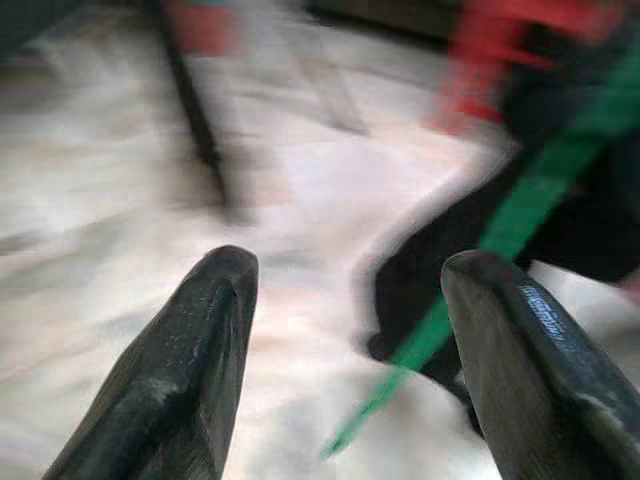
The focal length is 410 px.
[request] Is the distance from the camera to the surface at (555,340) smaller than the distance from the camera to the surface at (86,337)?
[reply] Yes
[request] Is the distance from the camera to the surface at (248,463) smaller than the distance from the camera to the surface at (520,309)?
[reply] No
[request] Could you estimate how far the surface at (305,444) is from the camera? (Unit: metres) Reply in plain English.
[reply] I'd say 0.817 m.
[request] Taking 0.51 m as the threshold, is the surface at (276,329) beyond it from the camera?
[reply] Yes
